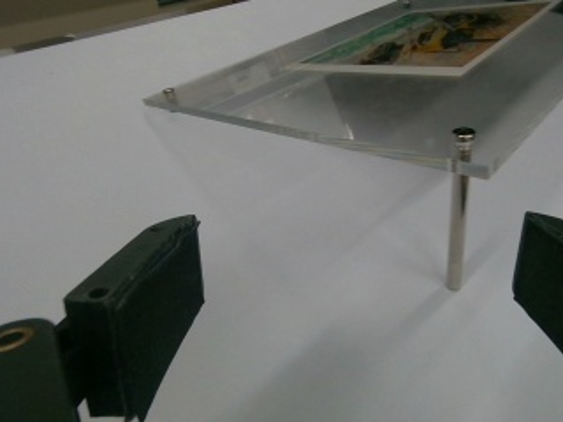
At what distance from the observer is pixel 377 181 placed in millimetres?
210

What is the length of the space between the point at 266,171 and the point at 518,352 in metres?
0.153

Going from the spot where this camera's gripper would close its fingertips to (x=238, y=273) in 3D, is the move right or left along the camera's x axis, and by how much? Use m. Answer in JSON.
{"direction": "left", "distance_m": 0.039}

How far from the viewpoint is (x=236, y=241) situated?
187 mm

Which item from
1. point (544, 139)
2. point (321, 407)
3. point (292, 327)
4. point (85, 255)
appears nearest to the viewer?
point (321, 407)

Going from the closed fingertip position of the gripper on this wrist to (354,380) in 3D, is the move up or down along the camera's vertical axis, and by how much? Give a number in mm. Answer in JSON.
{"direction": "down", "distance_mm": 52}

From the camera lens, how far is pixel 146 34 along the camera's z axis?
40.7cm

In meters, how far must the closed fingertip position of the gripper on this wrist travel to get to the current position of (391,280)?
0.061

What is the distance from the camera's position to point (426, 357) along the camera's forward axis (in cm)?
13.5

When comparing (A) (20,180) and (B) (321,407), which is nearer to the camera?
(B) (321,407)

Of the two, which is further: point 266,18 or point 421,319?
point 266,18

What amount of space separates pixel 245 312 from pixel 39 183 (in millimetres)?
156

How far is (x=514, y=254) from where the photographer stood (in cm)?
16.4

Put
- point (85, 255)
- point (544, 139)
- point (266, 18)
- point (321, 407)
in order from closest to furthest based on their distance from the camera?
point (321, 407)
point (85, 255)
point (544, 139)
point (266, 18)

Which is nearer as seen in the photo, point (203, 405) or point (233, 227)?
point (203, 405)

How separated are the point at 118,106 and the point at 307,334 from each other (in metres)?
0.234

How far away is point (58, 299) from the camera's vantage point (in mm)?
172

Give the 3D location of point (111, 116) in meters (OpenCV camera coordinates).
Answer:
(-0.120, -0.067, 0.285)

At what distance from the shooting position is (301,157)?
9.16 inches

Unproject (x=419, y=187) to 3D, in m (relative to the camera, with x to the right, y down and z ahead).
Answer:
(0.076, -0.013, 0.204)

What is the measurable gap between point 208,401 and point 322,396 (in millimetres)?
39

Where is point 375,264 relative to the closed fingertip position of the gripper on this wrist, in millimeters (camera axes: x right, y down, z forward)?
(22, 17, 57)

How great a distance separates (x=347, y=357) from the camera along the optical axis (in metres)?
0.139

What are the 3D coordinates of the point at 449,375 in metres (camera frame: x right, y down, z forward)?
(0.060, 0.058, 0.130)

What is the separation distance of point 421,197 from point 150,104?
0.677ft

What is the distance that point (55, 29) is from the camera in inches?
46.67

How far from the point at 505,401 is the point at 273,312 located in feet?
0.292
